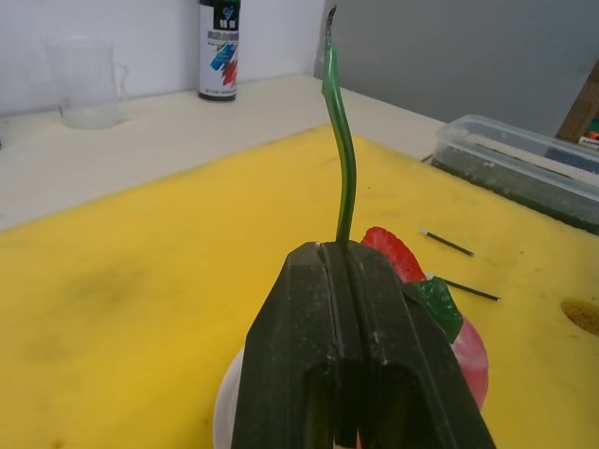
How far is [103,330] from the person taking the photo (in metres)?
0.21

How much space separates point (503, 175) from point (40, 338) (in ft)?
1.41

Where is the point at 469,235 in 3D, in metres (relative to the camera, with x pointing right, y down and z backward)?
(0.159, 0.011, -0.348)

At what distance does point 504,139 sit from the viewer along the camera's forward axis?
51.1cm

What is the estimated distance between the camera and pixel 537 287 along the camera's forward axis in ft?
0.97

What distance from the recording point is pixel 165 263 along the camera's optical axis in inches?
10.19

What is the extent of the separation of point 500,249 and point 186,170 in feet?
1.01

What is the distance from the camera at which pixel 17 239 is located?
260 millimetres

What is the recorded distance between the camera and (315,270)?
0.07 meters

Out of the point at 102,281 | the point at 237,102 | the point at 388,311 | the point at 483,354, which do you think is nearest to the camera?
the point at 388,311

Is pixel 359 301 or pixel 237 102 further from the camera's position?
pixel 237 102

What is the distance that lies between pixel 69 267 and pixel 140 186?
116 millimetres

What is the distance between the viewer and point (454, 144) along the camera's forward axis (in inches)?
16.82

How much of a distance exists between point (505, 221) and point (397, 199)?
0.11 m

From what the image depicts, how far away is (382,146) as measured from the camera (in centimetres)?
49.2

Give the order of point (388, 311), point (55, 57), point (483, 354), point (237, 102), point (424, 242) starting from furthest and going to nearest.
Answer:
point (237, 102)
point (55, 57)
point (424, 242)
point (483, 354)
point (388, 311)

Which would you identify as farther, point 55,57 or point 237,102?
point 237,102

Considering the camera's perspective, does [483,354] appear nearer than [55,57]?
Yes

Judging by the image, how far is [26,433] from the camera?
15.9cm

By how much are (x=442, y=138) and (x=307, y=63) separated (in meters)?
0.53

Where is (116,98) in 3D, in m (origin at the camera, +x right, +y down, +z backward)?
(-0.234, -0.161, -0.475)

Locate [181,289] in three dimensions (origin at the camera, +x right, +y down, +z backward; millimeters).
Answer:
(-76, 42, -240)

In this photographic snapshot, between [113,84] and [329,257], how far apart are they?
1.596ft
